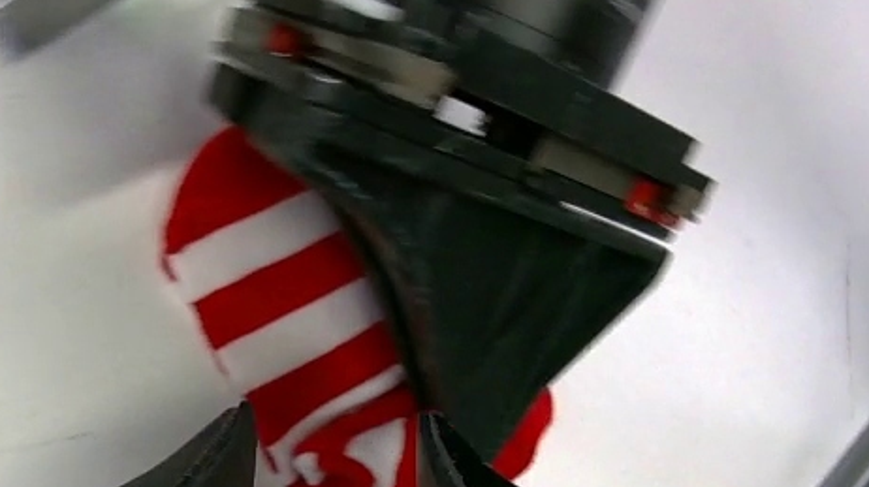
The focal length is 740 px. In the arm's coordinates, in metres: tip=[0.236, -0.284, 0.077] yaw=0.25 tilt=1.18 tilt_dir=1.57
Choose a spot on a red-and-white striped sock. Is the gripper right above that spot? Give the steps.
Red-and-white striped sock: pixel (262, 260)
Where the gripper would land: (219, 447)
Gap right in the image ≈ 0.009 m
Gap up in the image ≈ 0.055 m
Image right, in the arm's axes = (cos(yaw), sin(yaw)) = (cos(0.25), sin(0.25)) = (0.969, 0.247)
Image up, in the arm's axes = (-sin(yaw), cos(yaw)) = (-0.247, 0.969)
Move = gap right * image right + gap up * image up = 0.009 * (0.969, 0.247) + 0.055 * (-0.247, 0.969) = (-0.005, 0.056) m
Target = tip + move = (0.236, -0.284) + (-0.005, 0.056) = (0.231, -0.228) m
Length of the move = sqrt((-0.005)^2 + 0.056^2) = 0.056 m
Lined up (within 0.02 m)? 0.056 >= 0.02, so no
